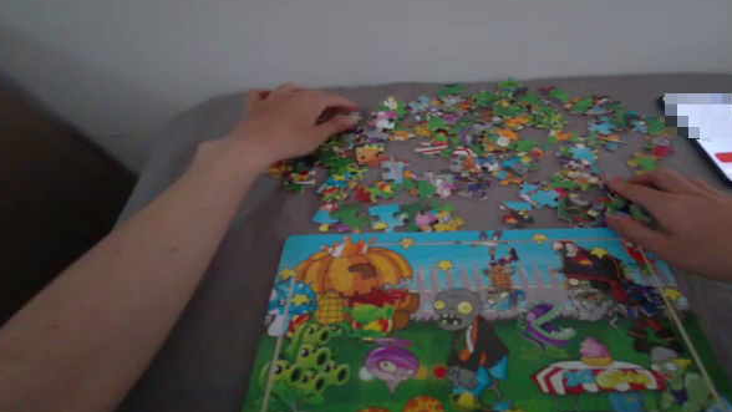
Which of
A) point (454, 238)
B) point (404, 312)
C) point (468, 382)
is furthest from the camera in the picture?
point (454, 238)

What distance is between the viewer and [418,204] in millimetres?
349

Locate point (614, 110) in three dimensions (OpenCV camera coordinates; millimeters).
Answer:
(269, -137, 389)

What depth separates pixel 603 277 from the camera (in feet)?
0.945

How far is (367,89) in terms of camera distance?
0.453 m

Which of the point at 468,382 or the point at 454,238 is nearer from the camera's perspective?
the point at 468,382

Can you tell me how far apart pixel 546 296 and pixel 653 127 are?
269mm

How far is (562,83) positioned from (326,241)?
0.358 meters

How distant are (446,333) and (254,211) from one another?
0.205 metres

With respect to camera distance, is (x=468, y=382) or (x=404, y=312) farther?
(x=404, y=312)

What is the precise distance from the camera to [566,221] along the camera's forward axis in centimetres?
32.1

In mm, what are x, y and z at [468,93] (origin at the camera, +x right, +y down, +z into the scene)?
(116, -169, 425)

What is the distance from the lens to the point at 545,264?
0.986 ft

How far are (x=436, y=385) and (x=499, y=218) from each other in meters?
0.165

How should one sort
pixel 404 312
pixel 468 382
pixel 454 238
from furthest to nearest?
pixel 454 238
pixel 404 312
pixel 468 382

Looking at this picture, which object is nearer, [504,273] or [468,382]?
[468,382]

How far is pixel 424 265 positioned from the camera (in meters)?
0.315

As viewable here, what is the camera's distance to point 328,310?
30.4 cm

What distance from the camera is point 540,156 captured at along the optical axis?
0.364 meters

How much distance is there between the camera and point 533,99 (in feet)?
1.358

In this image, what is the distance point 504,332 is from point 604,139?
26.6 centimetres

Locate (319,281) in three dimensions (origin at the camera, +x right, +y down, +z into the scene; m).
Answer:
(-0.033, 0.074, 0.318)

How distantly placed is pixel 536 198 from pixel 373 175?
15.0 cm
